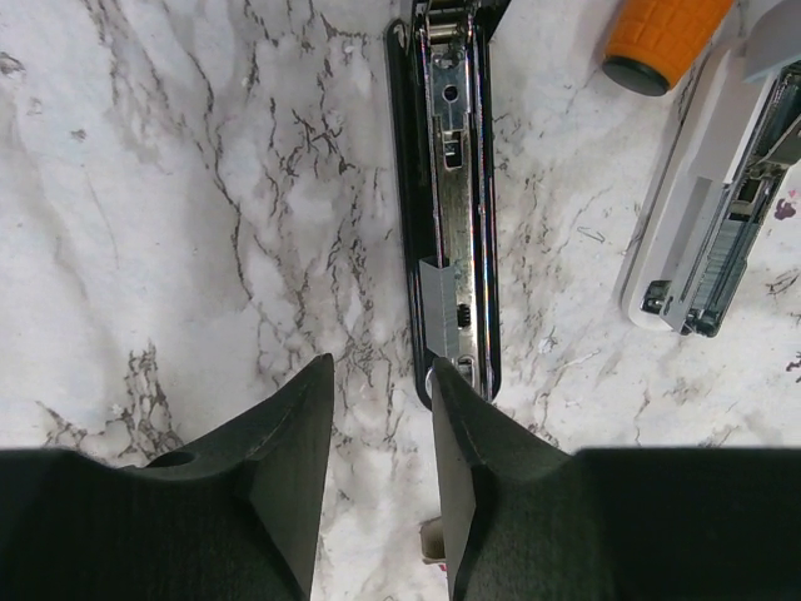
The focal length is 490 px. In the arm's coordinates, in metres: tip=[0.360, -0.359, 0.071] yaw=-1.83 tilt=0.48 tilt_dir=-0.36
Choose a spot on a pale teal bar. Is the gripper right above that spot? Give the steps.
Pale teal bar: pixel (722, 257)
Going straight down, the gripper lands at: (380, 304)
Gap right in the image ≈ 0.119 m
Gap up in the image ≈ 0.025 m
Image right, in the arm's axes = (cos(yaw), sin(yaw)) = (cos(-1.83), sin(-1.83)) = (-0.256, -0.967)
Image up, in the arm's axes = (-sin(yaw), cos(yaw)) = (0.967, -0.256)
Move = gap right · image right + gap up · image up = 0.119 · (-0.256, -0.967) + 0.025 · (0.967, -0.256) = (-0.006, -0.121) m
Target = tip + move = (0.360, -0.359) + (-0.006, -0.121) = (0.354, -0.480) m
Distance to move = √((-0.006)² + (-0.121)²) = 0.121 m
Lined up (within 0.02 m)? 0.121 ≥ 0.02, so no
